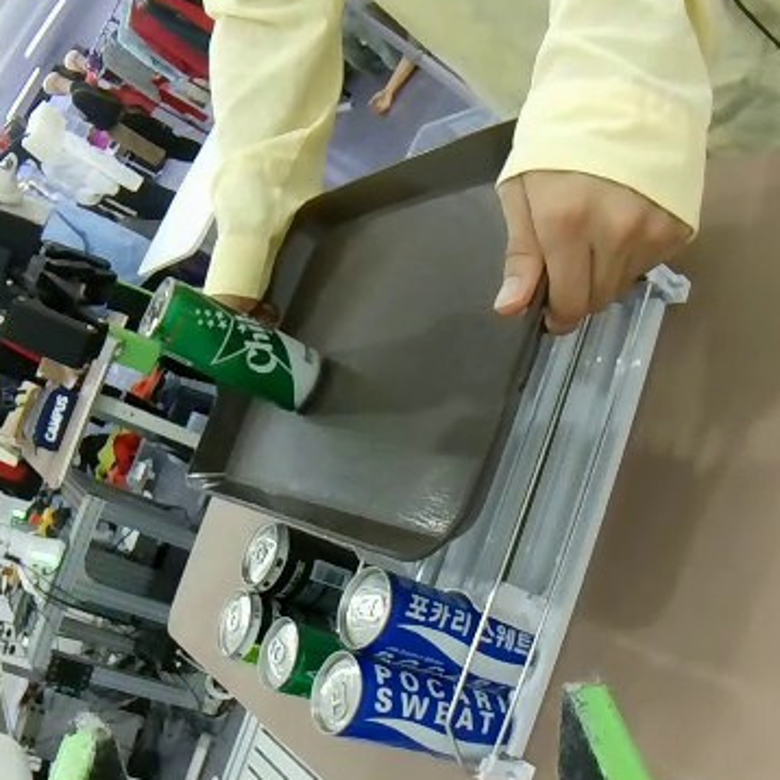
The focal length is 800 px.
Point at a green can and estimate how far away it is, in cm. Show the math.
Location: (297, 648)
Edges: (287, 694), (307, 623)
Size in pixels = √((307 - 287)² + (694 - 623)²) = 74 px
Actual size ≈ 5.1 cm
Depth = focal length × actual size / size in pixels = 800 × 5.1 / 74 = 55.1 cm
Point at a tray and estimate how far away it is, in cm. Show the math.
Location: (388, 266)
Edges: (317, 531), (476, 134)
Size in pixels = √((476 - 317)² + (531 - 134)²) = 428 px
Actual size ≈ 29.2 cm
Depth = focal length × actual size / size in pixels = 800 × 29.2 / 428 = 54.6 cm
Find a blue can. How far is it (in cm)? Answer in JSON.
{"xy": [404, 622], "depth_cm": 46.0}
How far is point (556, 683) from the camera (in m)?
0.521
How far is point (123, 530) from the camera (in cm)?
281.3
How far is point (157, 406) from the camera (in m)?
3.447
